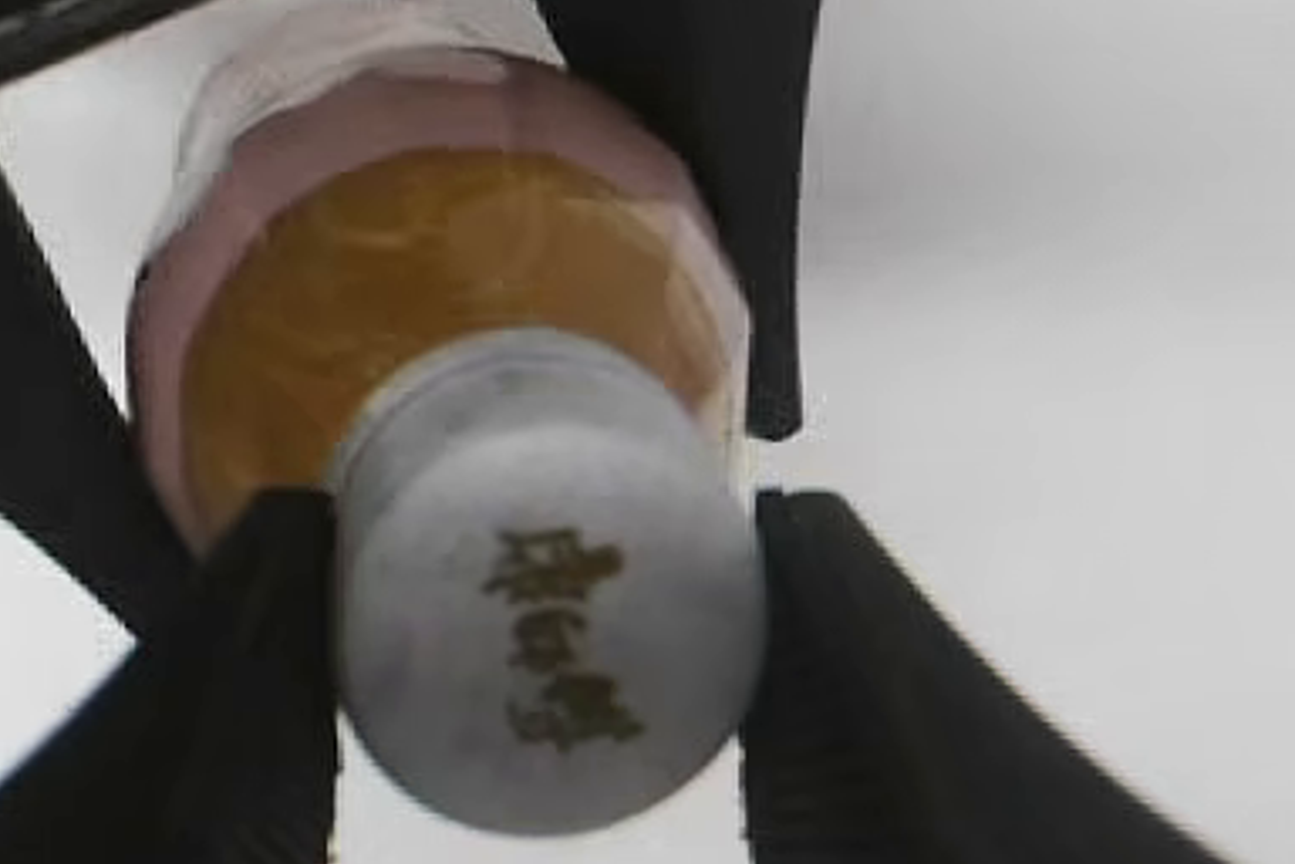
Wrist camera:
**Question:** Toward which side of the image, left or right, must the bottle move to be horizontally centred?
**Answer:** right

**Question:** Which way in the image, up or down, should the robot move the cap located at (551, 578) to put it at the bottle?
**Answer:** up

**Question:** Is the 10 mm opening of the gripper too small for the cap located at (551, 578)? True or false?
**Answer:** true

